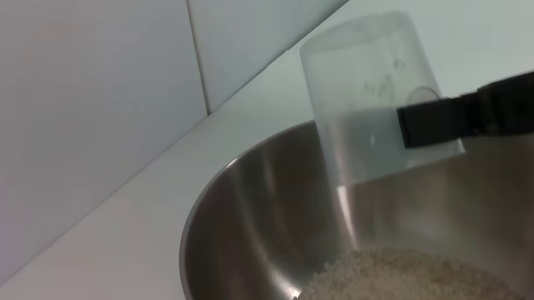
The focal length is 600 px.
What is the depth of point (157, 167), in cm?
52.9
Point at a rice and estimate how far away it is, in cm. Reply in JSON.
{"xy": [406, 287], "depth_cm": 37.0}
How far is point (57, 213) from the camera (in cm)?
45.3
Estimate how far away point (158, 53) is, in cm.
52.4
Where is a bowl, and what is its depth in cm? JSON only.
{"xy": [259, 228], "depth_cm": 37.3}
